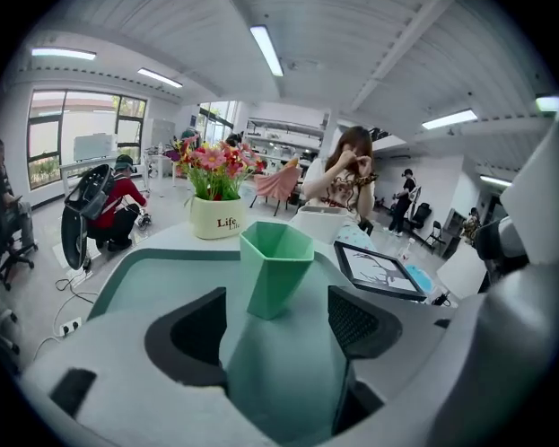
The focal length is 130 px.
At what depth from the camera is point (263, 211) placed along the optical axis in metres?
2.352

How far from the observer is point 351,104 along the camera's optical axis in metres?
2.477

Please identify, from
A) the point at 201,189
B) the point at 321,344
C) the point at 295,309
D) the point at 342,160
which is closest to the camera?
the point at 321,344

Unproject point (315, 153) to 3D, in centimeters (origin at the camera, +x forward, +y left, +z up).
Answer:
(318.9, -91.8, 177.9)

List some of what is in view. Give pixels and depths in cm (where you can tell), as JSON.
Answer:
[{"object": "white flower pot", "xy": [214, 216], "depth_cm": 23.5}, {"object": "teal tray", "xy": [142, 272]}, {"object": "green faceted cup", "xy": [275, 268], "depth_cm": 9.5}]

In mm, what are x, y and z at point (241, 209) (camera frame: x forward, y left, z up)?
(282, 80, 30)

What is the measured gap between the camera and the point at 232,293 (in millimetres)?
154

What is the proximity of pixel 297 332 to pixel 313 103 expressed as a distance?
4246 millimetres

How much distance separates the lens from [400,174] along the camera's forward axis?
13.129ft

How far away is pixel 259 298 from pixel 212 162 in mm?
181

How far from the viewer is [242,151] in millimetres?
237

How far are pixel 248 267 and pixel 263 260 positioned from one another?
2.7 cm

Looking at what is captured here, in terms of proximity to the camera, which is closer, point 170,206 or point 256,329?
point 256,329

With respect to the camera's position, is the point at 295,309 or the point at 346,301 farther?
the point at 295,309

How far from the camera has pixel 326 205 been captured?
2.595ft

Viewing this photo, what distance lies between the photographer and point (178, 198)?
2.070m

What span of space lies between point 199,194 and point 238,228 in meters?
0.103

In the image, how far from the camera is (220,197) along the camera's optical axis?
244 mm
